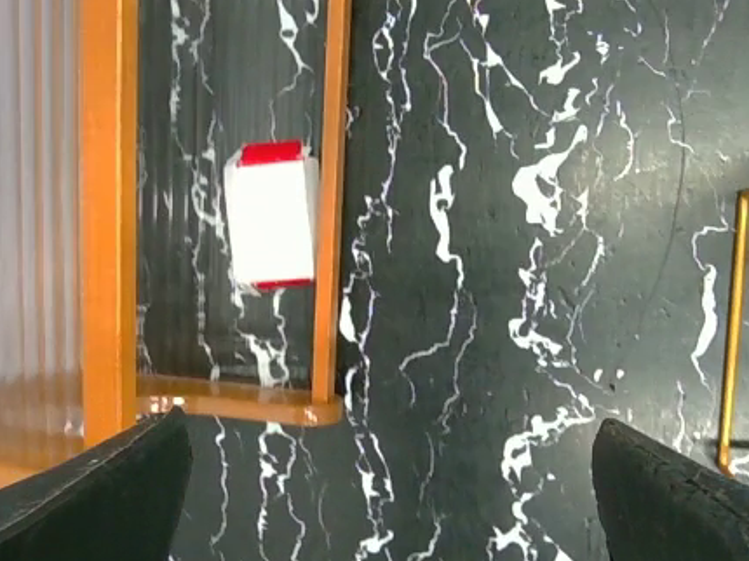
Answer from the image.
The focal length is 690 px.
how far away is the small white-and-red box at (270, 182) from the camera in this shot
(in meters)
0.376 meters
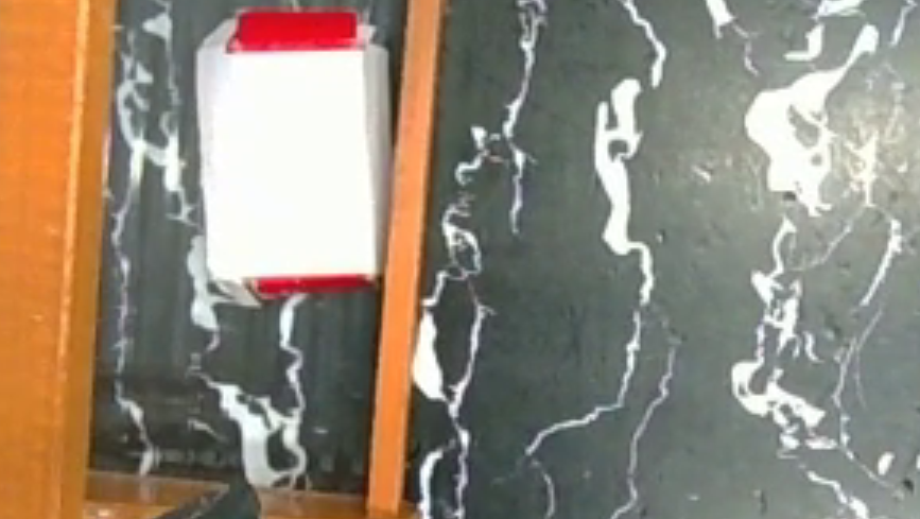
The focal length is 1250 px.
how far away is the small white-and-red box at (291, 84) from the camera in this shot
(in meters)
0.354 meters
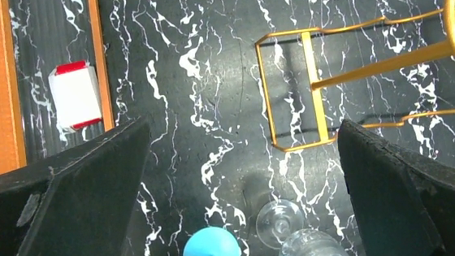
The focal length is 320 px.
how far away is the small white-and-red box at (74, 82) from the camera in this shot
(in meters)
0.391 meters
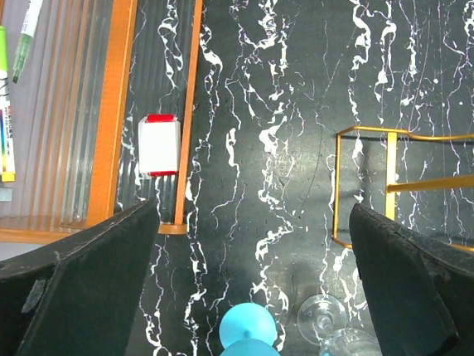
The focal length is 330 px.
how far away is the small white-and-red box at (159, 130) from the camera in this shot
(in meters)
0.423 meters
